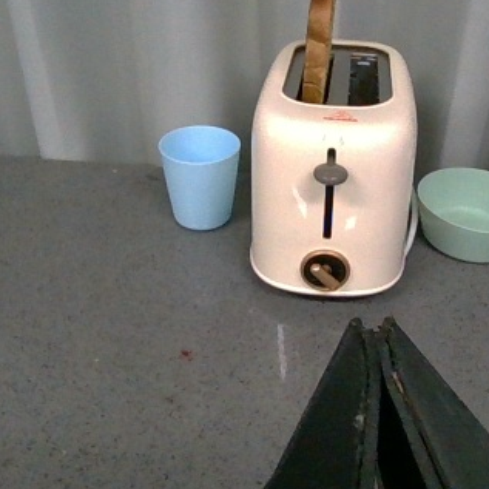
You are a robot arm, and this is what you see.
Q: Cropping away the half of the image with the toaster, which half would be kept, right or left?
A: left
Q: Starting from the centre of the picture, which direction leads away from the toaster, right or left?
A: left
